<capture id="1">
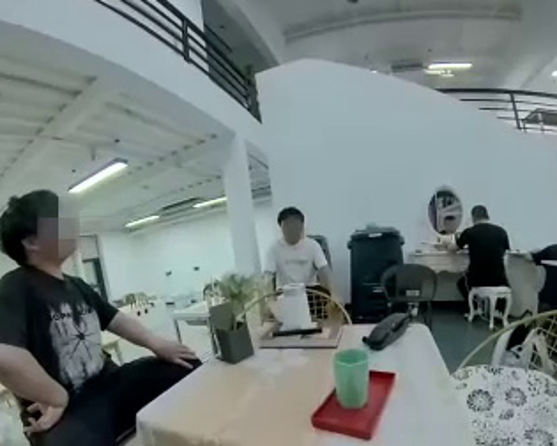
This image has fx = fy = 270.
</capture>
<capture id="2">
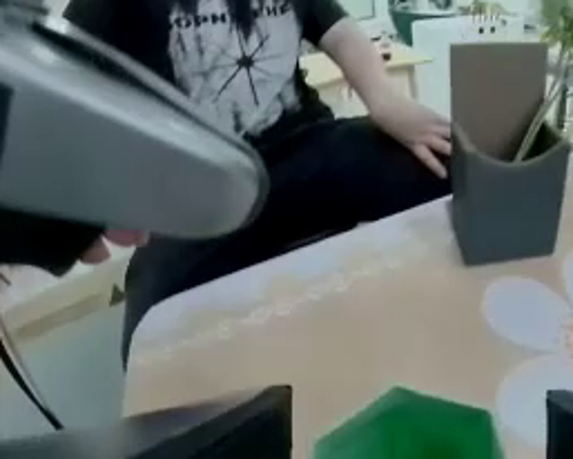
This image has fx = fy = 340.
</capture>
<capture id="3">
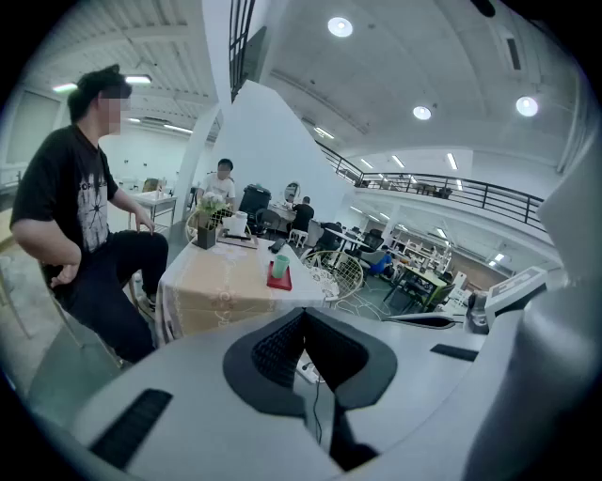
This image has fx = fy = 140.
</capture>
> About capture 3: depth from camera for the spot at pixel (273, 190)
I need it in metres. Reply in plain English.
It's about 3.51m away.
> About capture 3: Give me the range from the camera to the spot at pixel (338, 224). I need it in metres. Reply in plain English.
It's 3.59m away.
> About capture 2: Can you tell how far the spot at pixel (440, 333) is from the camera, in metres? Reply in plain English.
The spot at pixel (440, 333) sits about 0.21m away.
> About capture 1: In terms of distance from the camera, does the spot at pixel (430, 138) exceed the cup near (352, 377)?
yes
